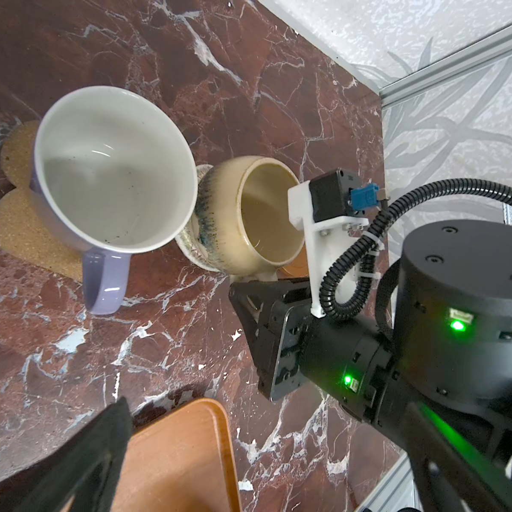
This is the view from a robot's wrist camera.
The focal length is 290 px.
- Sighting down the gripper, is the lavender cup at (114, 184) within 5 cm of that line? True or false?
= False.
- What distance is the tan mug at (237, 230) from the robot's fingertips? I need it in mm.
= 143
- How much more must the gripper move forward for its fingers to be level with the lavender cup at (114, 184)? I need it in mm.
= 178
